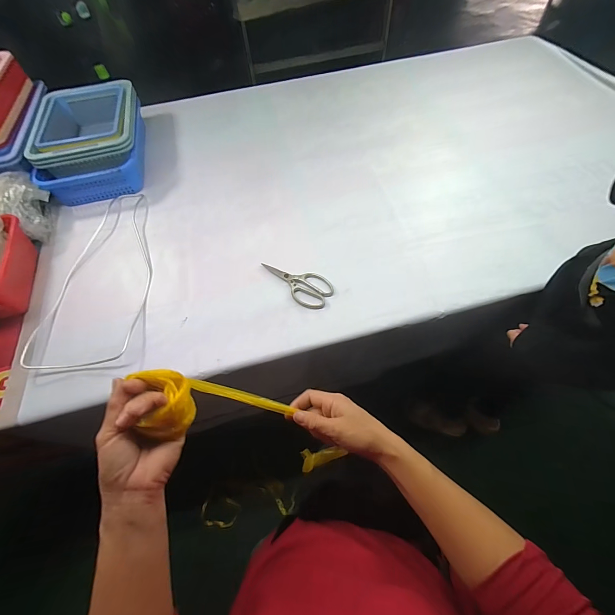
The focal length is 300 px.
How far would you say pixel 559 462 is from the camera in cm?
93.7

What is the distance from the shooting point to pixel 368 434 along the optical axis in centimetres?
34.0

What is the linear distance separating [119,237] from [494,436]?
1.504 meters

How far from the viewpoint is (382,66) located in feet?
4.804

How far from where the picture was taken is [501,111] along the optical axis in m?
1.096

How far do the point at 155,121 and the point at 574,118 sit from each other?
1.571 m

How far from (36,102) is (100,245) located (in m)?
0.651

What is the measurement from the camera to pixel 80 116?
3.856 ft

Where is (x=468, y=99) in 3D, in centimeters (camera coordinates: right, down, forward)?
(64.1, -83.1, 120.1)

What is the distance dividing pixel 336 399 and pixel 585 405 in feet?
2.905

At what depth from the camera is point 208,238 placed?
90.0cm

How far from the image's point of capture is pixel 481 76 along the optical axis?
131.0 centimetres

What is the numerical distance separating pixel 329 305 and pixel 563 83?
52.54 inches

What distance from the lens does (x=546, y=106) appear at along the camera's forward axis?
109.3 cm

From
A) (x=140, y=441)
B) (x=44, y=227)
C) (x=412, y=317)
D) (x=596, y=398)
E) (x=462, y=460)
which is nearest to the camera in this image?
(x=140, y=441)

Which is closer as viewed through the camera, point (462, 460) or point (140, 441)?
point (140, 441)

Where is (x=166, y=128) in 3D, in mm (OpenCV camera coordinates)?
(-574, -729, 1229)

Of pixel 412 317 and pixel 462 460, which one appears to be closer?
pixel 412 317

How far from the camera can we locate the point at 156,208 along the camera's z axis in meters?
0.974

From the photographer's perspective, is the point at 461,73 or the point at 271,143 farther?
the point at 461,73

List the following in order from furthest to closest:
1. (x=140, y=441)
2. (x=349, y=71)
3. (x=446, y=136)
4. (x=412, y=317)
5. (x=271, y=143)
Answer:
(x=349, y=71) → (x=271, y=143) → (x=446, y=136) → (x=412, y=317) → (x=140, y=441)

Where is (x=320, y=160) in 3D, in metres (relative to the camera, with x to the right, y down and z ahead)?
(0.046, -0.514, 1.056)

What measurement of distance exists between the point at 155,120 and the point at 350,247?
1.053 meters
